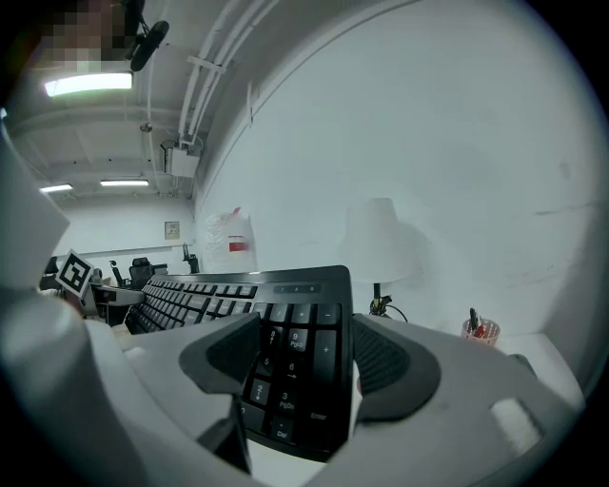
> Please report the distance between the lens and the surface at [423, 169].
304 mm
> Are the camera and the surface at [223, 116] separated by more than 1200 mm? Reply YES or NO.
YES
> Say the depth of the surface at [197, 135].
1905 mm
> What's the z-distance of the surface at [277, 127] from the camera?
729 mm
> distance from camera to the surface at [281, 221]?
735 mm
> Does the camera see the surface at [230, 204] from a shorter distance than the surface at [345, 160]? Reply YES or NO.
NO
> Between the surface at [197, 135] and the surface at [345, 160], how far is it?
3052 mm
